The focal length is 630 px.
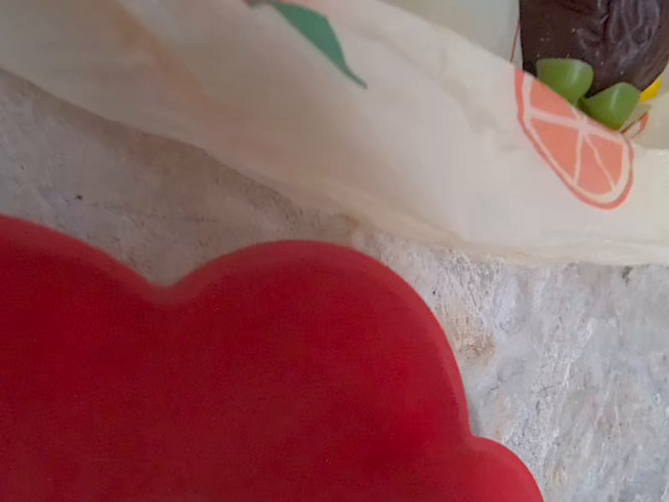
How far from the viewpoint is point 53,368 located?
4.74 inches

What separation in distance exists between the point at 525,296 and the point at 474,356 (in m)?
0.04

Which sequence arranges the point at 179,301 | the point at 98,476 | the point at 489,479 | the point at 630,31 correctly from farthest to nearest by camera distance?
the point at 630,31, the point at 489,479, the point at 98,476, the point at 179,301

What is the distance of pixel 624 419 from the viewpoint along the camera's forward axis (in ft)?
1.01

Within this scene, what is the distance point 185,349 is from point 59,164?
0.168ft

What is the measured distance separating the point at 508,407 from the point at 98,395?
0.566 feet

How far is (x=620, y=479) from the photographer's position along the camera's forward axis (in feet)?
1.01

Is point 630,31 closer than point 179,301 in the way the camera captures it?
No

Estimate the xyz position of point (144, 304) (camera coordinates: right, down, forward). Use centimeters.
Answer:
(-3.2, 1.0, 11.2)

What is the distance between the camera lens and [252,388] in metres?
0.15

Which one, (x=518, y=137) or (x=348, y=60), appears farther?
(x=518, y=137)

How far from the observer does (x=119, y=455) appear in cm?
14.3

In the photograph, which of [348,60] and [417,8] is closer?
[348,60]

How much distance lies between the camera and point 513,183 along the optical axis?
0.15 m

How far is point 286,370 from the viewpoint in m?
0.15

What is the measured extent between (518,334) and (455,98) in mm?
148

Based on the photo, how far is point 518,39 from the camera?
25.5 cm

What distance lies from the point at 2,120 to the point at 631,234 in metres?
0.16

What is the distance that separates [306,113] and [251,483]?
0.09 metres

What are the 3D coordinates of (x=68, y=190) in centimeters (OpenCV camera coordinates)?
(-5.9, -1.1, 15.3)

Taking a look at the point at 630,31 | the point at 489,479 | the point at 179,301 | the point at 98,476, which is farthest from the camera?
the point at 630,31

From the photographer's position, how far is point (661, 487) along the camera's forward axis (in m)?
0.34

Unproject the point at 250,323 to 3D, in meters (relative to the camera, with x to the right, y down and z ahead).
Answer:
(-0.017, 0.015, 0.135)
